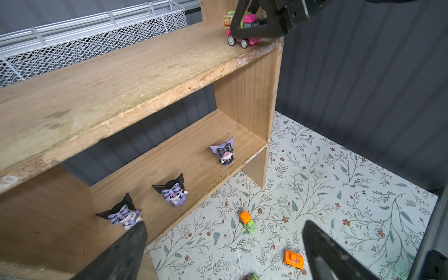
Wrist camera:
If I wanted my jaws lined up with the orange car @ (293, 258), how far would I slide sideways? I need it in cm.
right 16.9

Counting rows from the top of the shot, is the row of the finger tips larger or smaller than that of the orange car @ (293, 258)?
Smaller.

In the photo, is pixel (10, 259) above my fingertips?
No.

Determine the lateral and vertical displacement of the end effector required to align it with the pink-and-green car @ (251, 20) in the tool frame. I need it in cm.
right 3.7, up 12.5

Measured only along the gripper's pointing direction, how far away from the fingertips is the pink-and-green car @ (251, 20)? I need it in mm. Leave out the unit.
182

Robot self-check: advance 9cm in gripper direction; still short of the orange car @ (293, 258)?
Yes.

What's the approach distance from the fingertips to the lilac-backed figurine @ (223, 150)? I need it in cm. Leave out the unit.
21.0

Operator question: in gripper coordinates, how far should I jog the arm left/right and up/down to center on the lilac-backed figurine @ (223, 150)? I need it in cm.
right 0.1, down 6.9

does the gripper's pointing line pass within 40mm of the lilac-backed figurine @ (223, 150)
No.

